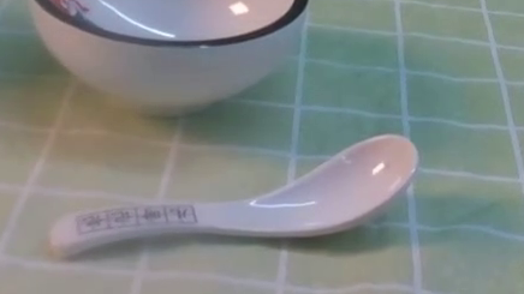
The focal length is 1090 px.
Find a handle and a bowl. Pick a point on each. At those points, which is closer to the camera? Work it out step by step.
Handle: pixel (83, 231), depth ~ 34.6 cm
Bowl: pixel (168, 5), depth ~ 45.5 cm
Depths: 34.6 < 45.5
Closer to the camera: handle
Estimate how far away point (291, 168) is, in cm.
39.9
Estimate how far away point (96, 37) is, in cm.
37.8
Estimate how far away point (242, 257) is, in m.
0.352
